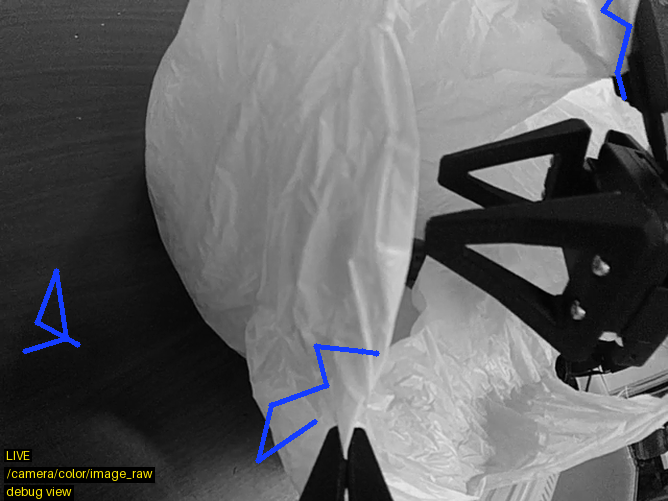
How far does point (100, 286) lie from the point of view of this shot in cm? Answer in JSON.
{"value_cm": 16.9}
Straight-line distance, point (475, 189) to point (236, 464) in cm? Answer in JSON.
{"value_cm": 19.7}
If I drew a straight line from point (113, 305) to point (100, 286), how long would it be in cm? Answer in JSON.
{"value_cm": 1.4}
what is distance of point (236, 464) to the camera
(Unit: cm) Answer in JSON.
{"value_cm": 16.8}
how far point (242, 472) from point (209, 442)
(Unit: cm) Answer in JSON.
{"value_cm": 2.6}
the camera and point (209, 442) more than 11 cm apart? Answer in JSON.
{"value": true}
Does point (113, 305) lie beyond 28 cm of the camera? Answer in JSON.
{"value": false}
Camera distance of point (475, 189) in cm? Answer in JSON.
{"value_cm": 16.8}
